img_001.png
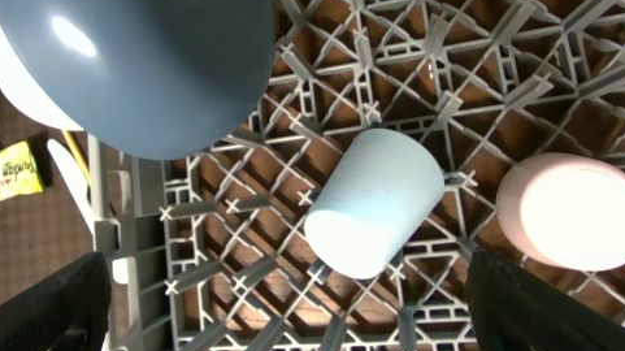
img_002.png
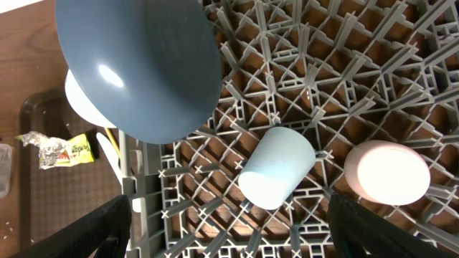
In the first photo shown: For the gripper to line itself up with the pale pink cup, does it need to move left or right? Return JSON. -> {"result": "right"}
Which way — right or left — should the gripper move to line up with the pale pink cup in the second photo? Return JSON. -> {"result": "right"}
